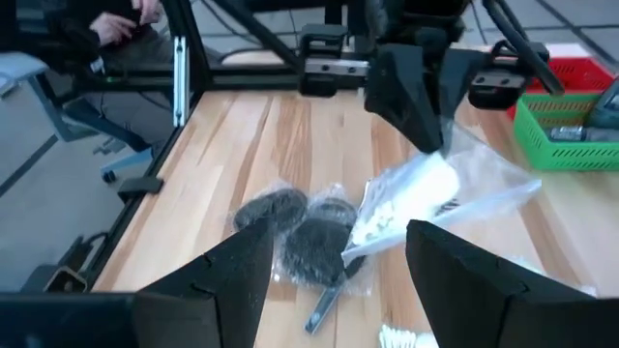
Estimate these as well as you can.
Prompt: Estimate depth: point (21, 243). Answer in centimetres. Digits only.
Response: 141.5

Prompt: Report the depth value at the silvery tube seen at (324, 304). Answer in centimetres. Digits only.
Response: 31.5

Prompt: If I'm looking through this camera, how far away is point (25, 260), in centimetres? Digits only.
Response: 135.5

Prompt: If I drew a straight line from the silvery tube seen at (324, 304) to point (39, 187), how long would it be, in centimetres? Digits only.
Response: 198.4

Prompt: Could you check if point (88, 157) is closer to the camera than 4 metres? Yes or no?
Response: yes

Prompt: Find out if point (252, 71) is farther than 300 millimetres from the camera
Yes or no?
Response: yes

